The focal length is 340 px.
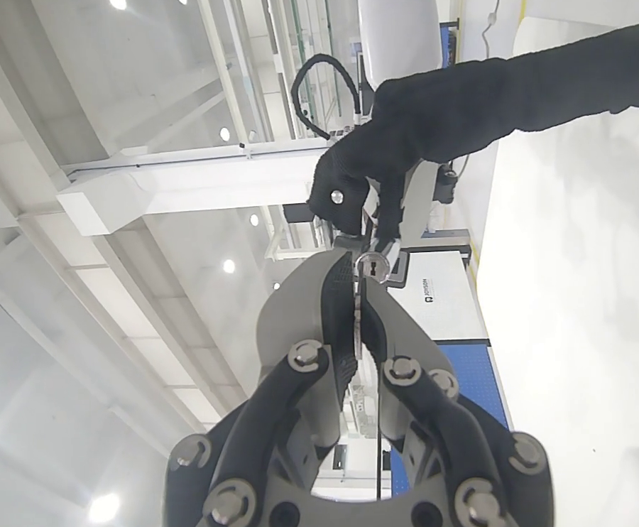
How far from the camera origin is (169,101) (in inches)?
185.93

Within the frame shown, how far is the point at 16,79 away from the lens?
3.828m

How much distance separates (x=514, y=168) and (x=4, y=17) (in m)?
5.216

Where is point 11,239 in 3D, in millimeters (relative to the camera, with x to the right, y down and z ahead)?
(-3780, -296, 4347)

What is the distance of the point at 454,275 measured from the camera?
129.33 inches

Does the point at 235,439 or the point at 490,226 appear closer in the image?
the point at 235,439

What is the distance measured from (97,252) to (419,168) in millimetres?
5138

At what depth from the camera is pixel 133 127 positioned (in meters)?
4.563

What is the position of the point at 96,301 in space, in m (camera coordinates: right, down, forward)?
(-2.998, 0.511, 4.772)

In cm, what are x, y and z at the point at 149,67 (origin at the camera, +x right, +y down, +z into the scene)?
(-212.9, -244.9, 444.1)

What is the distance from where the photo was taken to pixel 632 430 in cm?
25.4

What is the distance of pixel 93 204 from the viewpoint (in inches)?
159.82

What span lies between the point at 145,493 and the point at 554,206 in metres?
6.518

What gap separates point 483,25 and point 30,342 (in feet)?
19.192

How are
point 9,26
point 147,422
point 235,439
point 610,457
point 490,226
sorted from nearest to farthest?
1. point 235,439
2. point 610,457
3. point 490,226
4. point 9,26
5. point 147,422

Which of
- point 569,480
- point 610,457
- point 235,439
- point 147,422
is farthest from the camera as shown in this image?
point 147,422

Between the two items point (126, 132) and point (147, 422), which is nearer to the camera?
point (126, 132)

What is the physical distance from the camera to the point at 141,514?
491.6 centimetres

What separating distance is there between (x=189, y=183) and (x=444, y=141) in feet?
14.626

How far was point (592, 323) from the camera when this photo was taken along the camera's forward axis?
0.325 meters

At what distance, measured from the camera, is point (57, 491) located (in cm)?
400.0

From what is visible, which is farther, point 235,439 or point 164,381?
point 164,381

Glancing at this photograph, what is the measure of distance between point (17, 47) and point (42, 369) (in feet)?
11.742
